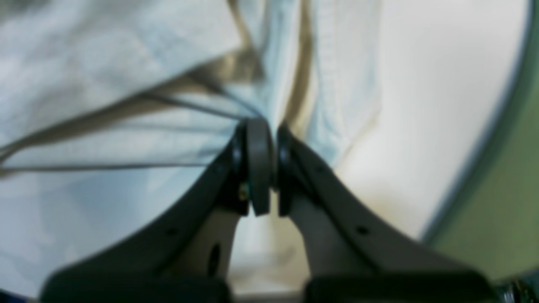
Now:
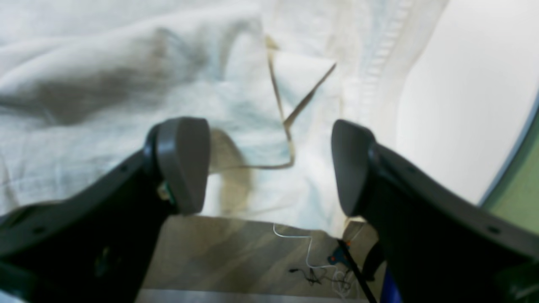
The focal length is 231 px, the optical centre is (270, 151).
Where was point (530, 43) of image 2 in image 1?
[424, 132]
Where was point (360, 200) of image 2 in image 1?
on the gripper
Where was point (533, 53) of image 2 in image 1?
[429, 139]
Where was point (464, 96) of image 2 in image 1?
[364, 183]
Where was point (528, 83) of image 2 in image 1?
[430, 164]
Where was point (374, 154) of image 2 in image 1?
on the gripper
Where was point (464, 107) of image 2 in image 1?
[367, 192]
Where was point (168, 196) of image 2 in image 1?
on the gripper
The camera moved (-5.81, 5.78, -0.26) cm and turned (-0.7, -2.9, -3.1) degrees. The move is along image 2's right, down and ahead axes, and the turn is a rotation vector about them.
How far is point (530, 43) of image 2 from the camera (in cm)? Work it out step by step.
Match in image 1: (424, 132)
Lens distortion: too large to triangulate
Depth by eye ≈ 13.7 cm
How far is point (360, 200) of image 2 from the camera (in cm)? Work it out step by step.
Match in image 1: it moves with the camera, so can't triangulate
Depth by eye ≈ 8.0 cm
